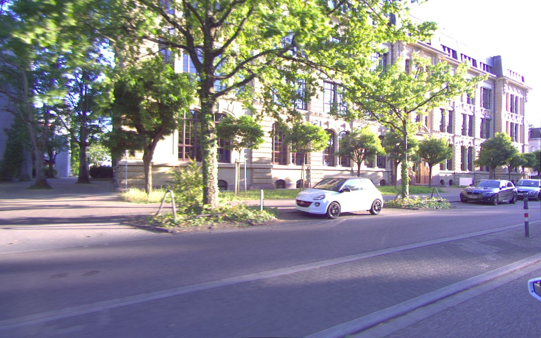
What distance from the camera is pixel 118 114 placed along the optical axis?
13.0 m

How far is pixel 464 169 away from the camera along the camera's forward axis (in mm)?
40092

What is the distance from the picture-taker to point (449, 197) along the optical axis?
17.8 meters

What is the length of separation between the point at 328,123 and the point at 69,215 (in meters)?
22.3

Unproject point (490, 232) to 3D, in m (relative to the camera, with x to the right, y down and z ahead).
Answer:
(5.68, 1.54, 7.22)

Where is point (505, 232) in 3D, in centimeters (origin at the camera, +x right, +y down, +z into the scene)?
(602, 152, 718)

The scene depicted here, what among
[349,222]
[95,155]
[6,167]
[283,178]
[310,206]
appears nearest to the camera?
[349,222]

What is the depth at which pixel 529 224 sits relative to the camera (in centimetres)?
841

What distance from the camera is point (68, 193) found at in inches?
617

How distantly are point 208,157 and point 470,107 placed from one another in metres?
46.5

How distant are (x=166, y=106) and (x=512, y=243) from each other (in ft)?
41.4

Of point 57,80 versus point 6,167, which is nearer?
point 57,80

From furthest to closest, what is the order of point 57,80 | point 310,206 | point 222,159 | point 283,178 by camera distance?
1. point 283,178
2. point 222,159
3. point 310,206
4. point 57,80

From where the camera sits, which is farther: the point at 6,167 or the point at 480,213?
the point at 6,167

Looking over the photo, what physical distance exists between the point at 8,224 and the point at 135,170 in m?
10.2

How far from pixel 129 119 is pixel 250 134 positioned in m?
6.39

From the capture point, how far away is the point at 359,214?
418 inches

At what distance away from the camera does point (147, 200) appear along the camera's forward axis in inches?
511

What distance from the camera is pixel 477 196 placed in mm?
15998

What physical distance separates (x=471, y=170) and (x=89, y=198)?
47399mm

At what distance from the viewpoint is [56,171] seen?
55.9 m

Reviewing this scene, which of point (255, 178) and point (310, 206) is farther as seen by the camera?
point (255, 178)

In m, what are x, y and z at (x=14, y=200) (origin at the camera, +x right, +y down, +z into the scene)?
(-11.64, 1.27, 12.51)
